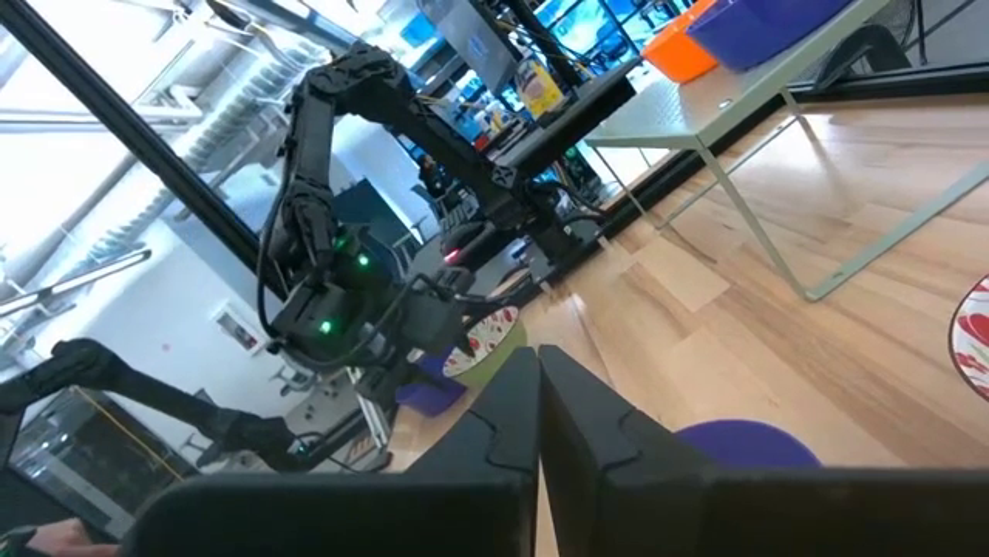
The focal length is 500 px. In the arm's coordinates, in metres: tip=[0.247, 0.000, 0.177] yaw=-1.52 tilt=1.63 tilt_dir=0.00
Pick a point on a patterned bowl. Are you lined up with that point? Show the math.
Patterned bowl: pixel (969, 324)
Spot straight below the gripper: below the picture
Offset right in the picture: about 0.163 m
Offset up in the picture: about 0.153 m
Picture right, in the arm's axes = (cos(yaw), sin(yaw)) = (cos(-1.52), sin(-1.52)) = (0.051, -0.999)
Picture up, in the arm's axes = (-sin(yaw), cos(yaw)) = (0.999, 0.051)
Move = offset right * picture right + offset up * picture up = 0.163 * (0.051, -0.999) + 0.153 * (0.999, 0.051) = (0.161, -0.155) m
Goal = tip + move = (0.247, 0.000) + (0.161, -0.155) = (0.408, -0.155) m
Length of the move = sqrt(0.161^2 + (-0.155)^2) = 0.223 m
Lined up (within 0.02 m)? 0.223 >= 0.02, so no
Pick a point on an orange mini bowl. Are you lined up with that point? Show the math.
Orange mini bowl: pixel (677, 56)
Spot straight below the gripper: below the picture
Offset right in the picture: about 0.201 m
Offset up in the picture: about 0.396 m
Picture right, in the arm's axes = (cos(yaw), sin(yaw)) = (cos(-1.52), sin(-1.52)) = (0.051, -0.999)
Picture up, in the arm's axes = (-sin(yaw), cos(yaw)) = (0.999, 0.051)
Move = offset right * picture right + offset up * picture up = 0.201 * (0.051, -0.999) + 0.396 * (0.999, 0.051) = (0.406, -0.181) m
Goal = tip + move = (0.247, 0.000) + (0.406, -0.181) = (0.653, -0.181) m
Length of the move = sqrt(0.406^2 + (-0.181)^2) = 0.445 m
Lined up (within 0.02 m)? 0.445 >= 0.02, so no
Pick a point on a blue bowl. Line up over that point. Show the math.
Blue bowl: pixel (747, 30)
Spot straight below the gripper: below the picture
Offset right in the picture: about 0.205 m
Offset up in the picture: about 0.278 m
Picture right, in the arm's axes = (cos(yaw), sin(yaw)) = (cos(-1.52), sin(-1.52)) = (0.051, -0.999)
Picture up, in the arm's axes = (-sin(yaw), cos(yaw)) = (0.999, 0.051)
Move = offset right * picture right + offset up * picture up = 0.205 * (0.051, -0.999) + 0.278 * (0.999, 0.051) = (0.288, -0.191) m
Goal = tip + move = (0.247, 0.000) + (0.288, -0.191) = (0.535, -0.191) m
Length of the move = sqrt(0.288^2 + (-0.191)^2) = 0.346 m
Already lined up (within 0.02 m)? 0.346 >= 0.02, so no
